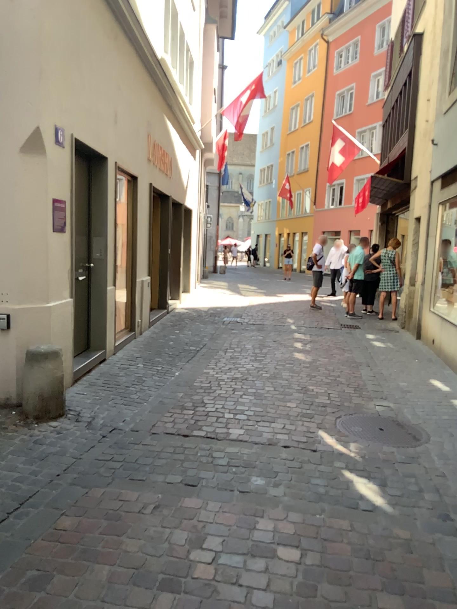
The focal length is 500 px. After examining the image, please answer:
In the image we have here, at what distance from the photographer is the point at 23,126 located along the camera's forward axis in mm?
3957

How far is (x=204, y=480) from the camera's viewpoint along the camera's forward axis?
302 cm

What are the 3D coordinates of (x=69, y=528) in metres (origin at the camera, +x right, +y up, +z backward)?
(-0.78, -1.10, -2.46)

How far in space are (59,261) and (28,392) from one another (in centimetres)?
117

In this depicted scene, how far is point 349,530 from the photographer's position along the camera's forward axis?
256 cm

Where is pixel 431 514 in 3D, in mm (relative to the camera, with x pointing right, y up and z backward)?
(1119, -1174, -2805)

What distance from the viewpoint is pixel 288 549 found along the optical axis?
235cm

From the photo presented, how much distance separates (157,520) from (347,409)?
98.6 inches

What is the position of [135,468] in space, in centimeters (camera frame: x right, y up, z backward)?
(-59, -104, -316)

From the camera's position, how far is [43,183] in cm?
411

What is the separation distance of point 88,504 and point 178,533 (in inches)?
22.4

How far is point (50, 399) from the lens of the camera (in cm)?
394

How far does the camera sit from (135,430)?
149 inches

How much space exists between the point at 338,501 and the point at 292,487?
28 cm

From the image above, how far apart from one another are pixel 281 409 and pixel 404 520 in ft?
5.94

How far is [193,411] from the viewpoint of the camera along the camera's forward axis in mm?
4238

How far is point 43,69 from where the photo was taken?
3.93 meters
